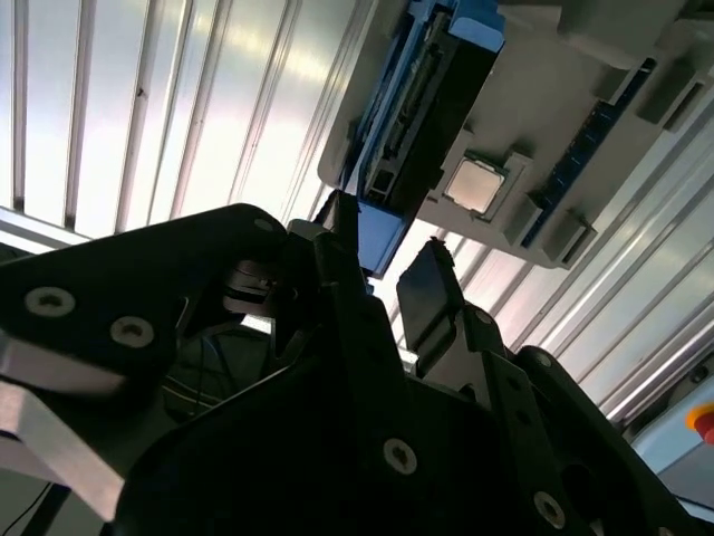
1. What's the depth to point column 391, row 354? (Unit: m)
0.082 m.
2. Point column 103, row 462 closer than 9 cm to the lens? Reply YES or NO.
YES.
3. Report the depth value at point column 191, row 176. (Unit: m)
0.336 m.
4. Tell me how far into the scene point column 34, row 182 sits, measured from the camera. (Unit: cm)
34.2 cm.
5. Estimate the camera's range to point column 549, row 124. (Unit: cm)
29.6 cm.
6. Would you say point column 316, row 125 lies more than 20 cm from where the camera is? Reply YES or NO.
YES.
